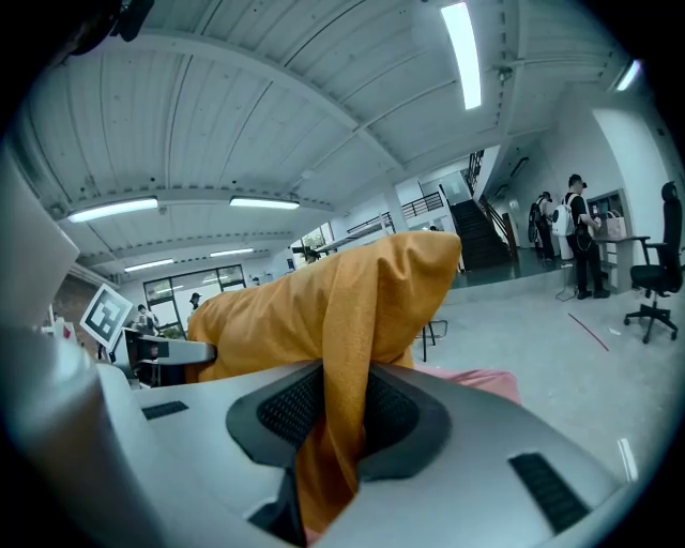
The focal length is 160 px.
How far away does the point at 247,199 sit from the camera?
1.99 meters

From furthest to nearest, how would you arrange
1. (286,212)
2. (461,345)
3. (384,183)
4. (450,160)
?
(286,212) > (384,183) > (450,160) > (461,345)

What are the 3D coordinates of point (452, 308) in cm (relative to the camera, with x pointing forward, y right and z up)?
(254.5, 192.3, -53.1)

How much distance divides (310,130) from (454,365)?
9.924ft

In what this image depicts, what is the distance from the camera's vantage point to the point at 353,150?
2086mm

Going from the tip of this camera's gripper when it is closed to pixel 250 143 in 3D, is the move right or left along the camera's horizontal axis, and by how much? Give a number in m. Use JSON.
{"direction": "left", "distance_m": 1.083}

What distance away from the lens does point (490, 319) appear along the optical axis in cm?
173.9

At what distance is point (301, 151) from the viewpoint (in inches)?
72.86

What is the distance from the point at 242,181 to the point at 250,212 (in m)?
1.03

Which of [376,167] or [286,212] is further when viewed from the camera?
[286,212]

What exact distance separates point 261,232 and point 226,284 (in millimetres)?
1930

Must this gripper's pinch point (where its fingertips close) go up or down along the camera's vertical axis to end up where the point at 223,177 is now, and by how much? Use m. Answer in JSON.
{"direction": "up", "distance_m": 1.475}

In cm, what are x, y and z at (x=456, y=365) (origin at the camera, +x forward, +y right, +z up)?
(127.7, 109.2, -84.1)

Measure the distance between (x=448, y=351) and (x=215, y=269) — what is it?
229.18 inches

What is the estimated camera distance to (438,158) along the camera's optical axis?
2287 mm

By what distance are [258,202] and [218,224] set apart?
60.86 inches

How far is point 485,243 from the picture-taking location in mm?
3991

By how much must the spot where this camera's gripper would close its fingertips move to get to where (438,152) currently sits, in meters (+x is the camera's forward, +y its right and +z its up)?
(2.135, 1.711, 2.334)

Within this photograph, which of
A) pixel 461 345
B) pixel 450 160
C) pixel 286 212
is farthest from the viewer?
pixel 286 212

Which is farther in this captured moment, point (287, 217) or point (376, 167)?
point (287, 217)

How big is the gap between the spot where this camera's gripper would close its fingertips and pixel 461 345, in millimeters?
2085

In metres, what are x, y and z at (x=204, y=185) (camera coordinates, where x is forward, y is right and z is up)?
(1.705, -1.982, 1.333)

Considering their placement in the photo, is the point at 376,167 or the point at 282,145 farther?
the point at 376,167

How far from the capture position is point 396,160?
2.38m

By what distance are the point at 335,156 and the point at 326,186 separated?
2.841ft

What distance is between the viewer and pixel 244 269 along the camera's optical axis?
4480 millimetres

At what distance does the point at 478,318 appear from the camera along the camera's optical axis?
1.90 m
